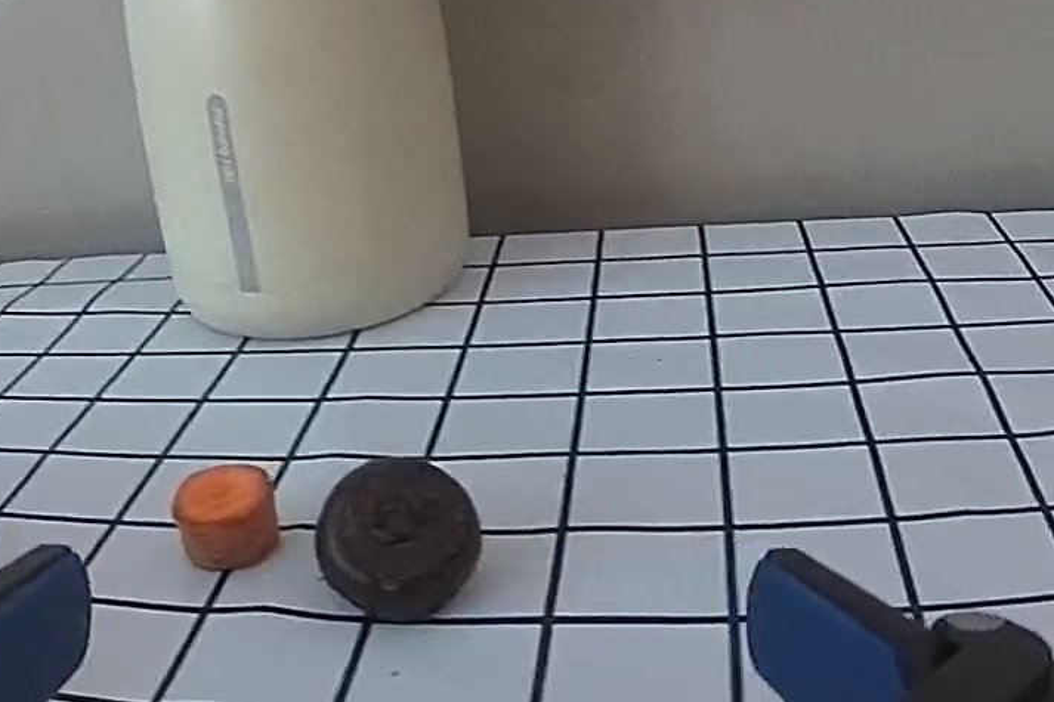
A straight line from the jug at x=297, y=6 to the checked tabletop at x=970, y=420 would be 275 mm long.
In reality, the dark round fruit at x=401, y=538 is 43 mm wide.
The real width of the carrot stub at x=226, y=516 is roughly 29 mm.
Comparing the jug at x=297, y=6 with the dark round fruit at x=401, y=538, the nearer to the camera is the dark round fruit.
